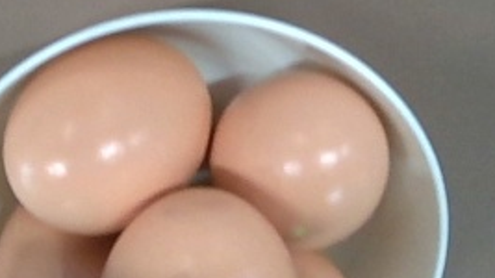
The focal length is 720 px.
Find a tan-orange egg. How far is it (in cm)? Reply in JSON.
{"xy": [299, 145], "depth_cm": 15.8}
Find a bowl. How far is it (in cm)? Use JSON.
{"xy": [393, 260], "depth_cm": 18.1}
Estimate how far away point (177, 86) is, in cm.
16.0
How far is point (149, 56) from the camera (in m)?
0.160
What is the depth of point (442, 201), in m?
0.174
